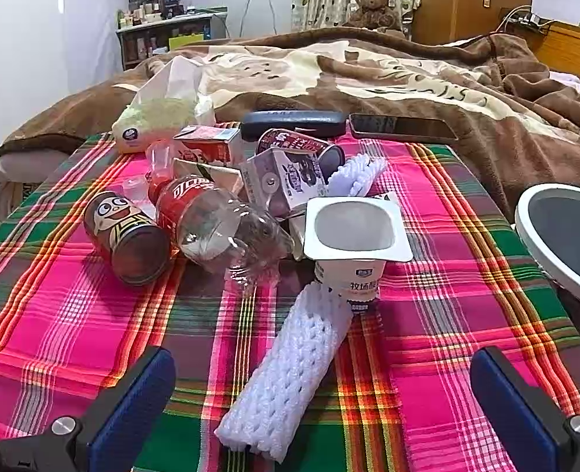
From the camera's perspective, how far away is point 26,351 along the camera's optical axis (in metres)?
0.202

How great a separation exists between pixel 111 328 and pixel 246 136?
335 mm

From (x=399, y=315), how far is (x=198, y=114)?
1.208 ft

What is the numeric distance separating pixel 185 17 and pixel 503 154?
2.205 m

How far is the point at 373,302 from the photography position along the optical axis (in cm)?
23.8

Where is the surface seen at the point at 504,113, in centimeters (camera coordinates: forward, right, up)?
(70.0, 49.7, 29.3)

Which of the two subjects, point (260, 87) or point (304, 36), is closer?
point (260, 87)

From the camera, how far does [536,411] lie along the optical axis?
0.064 meters

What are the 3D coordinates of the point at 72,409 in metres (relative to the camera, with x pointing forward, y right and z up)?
(0.170, -0.135, -0.103)

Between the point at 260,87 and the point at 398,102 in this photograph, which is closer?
the point at 398,102

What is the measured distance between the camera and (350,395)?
183 millimetres

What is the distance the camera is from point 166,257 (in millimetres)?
266

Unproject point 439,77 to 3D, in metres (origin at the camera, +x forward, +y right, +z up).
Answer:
(1.148, 0.536, 0.588)

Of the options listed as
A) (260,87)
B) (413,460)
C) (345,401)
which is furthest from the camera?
(260,87)

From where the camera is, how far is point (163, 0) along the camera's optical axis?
6.978 ft

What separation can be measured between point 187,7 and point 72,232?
8.750 ft

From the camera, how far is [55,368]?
0.193 meters

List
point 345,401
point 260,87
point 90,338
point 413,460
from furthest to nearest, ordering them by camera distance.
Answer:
point 260,87, point 90,338, point 345,401, point 413,460

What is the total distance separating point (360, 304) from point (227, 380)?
0.094 metres

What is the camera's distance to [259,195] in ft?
0.885

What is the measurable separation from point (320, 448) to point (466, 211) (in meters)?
0.271

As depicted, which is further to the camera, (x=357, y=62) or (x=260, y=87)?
(x=357, y=62)

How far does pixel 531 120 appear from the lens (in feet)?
2.388
